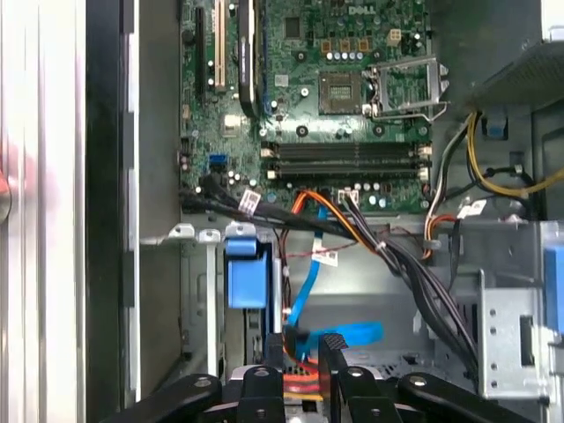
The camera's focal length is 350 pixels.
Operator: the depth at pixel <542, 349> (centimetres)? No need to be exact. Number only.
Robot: 20
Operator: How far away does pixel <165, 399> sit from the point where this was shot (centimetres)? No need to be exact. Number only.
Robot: 9
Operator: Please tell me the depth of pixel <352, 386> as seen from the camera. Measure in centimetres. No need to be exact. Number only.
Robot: 10
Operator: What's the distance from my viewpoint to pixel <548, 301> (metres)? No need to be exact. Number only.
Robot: 0.19
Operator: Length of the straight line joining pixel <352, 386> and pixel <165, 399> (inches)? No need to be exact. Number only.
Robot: 2
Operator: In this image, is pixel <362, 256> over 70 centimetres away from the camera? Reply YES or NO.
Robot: NO
